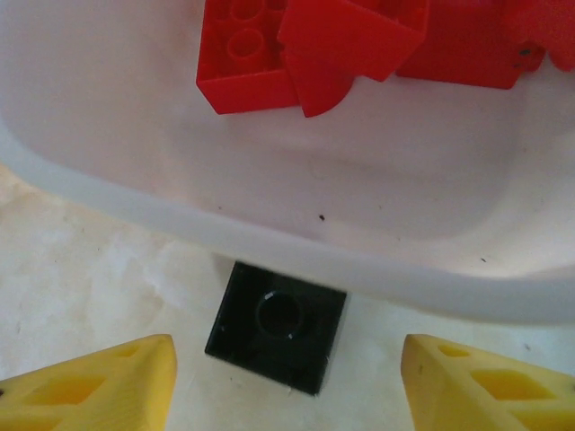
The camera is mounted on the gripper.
To face the white container at x=440, y=184 head-on, the arm should shift in its camera frame up.
Relative to the gripper, the white container at x=440, y=184 is on the right.
